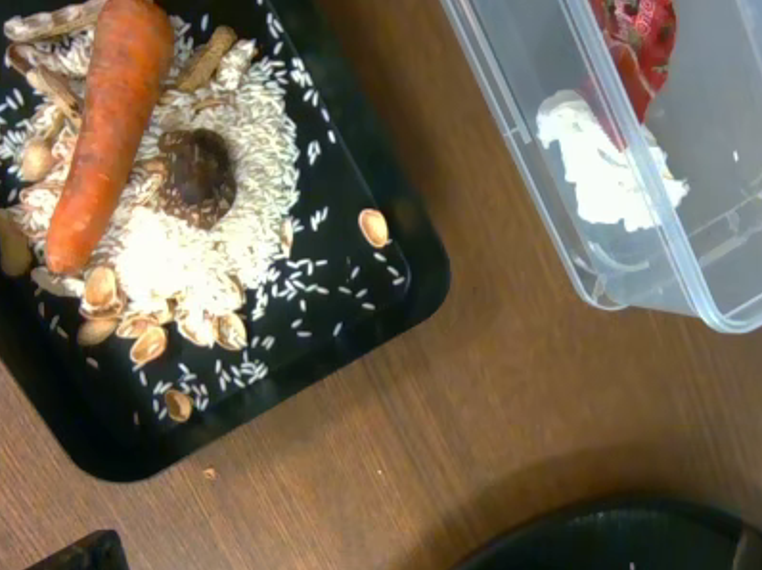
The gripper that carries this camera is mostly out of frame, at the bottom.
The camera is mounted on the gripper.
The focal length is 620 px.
<question>What is the lateral distance, with direction, from the gripper tips to the carrot @ (100, 121)?</question>
<answer>Left 14.1 centimetres.</answer>
<question>What is the lateral distance, with direction, from the gripper tips to the black bin tray @ (148, 437)?</question>
<answer>Left 13.9 centimetres.</answer>
<question>What's the gripper-frame vertical offset between the gripper's line and the carrot @ (100, 121)?</question>
<answer>Up 4.2 centimetres.</answer>
